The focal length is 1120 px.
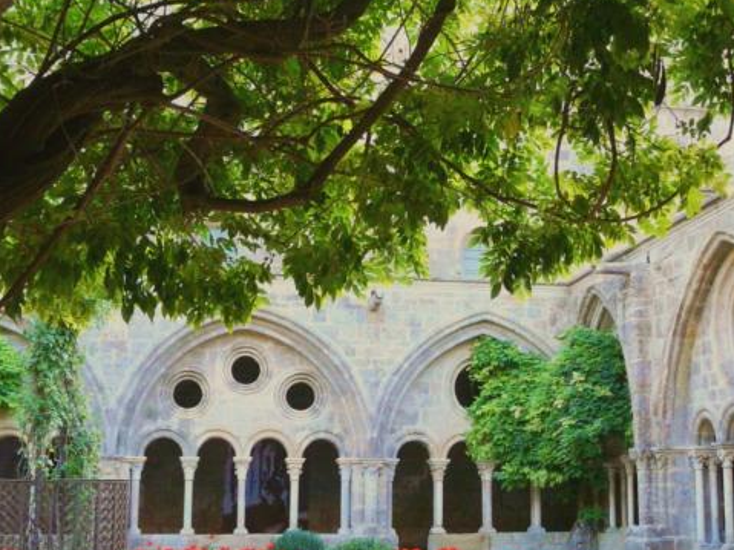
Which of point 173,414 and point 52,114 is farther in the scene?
point 173,414

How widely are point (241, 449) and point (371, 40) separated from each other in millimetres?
13841

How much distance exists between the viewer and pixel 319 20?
312cm

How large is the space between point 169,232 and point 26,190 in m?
1.67

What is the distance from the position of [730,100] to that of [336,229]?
175cm

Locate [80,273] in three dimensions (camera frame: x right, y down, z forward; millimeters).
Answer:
(-1104, -5, 4398)

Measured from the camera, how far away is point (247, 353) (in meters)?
18.5

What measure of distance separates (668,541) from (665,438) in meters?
1.41

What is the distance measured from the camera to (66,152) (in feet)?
9.54

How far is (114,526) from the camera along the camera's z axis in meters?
11.1

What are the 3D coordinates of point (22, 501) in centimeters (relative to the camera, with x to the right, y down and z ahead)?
(-327, 216, 1082)

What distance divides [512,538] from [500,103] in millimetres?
14894

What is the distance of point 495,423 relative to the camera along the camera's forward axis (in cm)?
1730

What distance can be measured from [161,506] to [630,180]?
17.5 meters

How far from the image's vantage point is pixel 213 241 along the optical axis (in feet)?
17.0

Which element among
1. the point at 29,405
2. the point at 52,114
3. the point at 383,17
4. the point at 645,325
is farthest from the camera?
the point at 645,325

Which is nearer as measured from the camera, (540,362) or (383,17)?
(383,17)

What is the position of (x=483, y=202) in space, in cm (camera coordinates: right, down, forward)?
(50, -31, 478)

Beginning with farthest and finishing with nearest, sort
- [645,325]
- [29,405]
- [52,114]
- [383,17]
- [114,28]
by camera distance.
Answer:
[645,325], [29,405], [383,17], [114,28], [52,114]

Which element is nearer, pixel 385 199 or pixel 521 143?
pixel 385 199

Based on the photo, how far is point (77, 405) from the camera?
11.8 metres

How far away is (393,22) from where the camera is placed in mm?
5399

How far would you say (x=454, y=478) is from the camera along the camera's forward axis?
21354 millimetres
